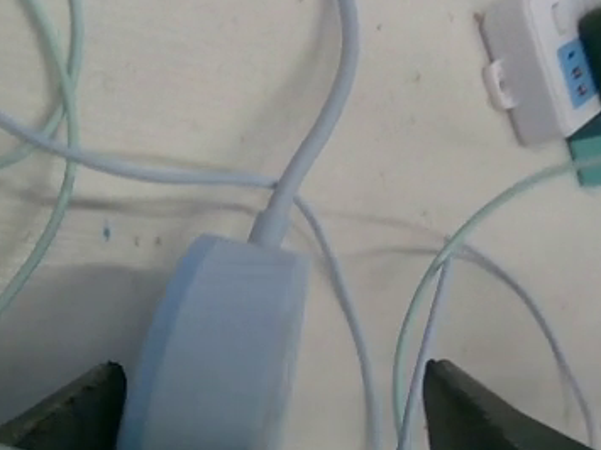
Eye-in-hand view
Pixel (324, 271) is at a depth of 27 cm.
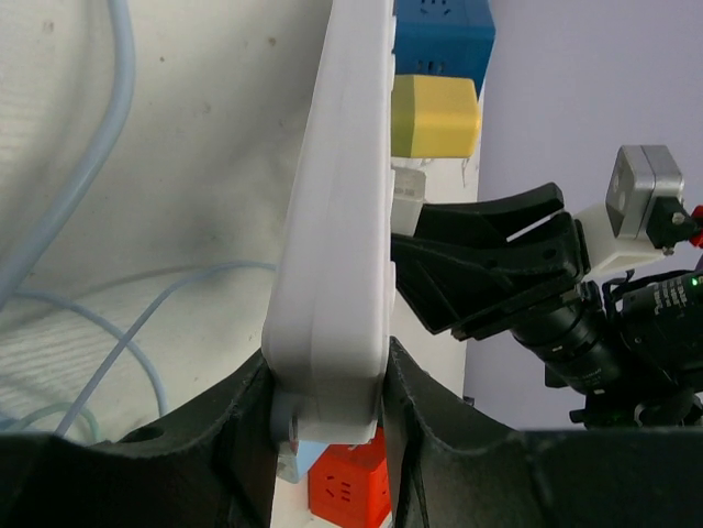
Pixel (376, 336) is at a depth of 10 cm.
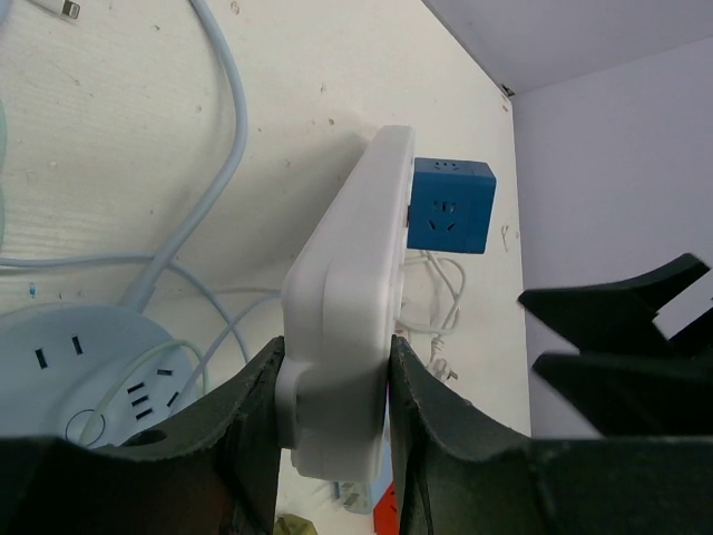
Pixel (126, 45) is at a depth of 22 cm.
